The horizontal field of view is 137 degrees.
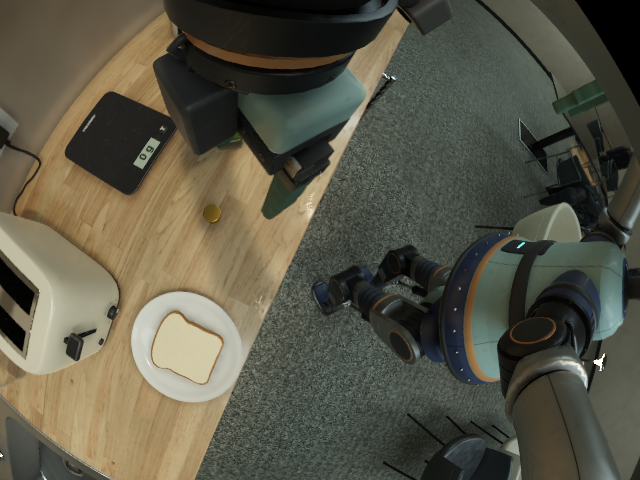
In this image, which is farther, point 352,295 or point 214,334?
point 352,295

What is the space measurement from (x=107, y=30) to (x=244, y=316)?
69.5cm

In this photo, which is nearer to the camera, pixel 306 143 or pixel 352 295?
pixel 306 143

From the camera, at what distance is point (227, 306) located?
0.431 meters

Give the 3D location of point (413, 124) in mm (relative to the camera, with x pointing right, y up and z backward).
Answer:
(699, 864, -1788)

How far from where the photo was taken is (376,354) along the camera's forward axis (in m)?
1.473

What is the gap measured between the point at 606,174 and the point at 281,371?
5.315 m

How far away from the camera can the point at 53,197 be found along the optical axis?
0.339 m

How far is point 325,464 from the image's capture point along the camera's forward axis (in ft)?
4.202

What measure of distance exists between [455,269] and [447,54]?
2.838m

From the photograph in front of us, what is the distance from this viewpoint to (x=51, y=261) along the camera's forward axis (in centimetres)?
21.8

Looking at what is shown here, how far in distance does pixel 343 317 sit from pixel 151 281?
1.184m

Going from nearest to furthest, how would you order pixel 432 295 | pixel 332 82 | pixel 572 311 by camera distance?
pixel 332 82
pixel 572 311
pixel 432 295

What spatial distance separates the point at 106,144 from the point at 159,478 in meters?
0.687

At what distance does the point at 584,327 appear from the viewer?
0.209 metres

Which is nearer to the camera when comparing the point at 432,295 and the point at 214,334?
the point at 214,334

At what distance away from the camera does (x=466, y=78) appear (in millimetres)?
2162

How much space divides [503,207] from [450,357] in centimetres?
216.3

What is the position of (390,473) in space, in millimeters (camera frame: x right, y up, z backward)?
(522, -1728, -1394)

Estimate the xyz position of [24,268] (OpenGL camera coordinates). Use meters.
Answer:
(-0.358, -0.034, -0.178)

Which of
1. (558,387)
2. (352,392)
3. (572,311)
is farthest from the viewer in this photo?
(352,392)

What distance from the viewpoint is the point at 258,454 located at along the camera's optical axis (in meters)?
1.180

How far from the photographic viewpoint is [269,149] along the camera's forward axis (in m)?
0.091
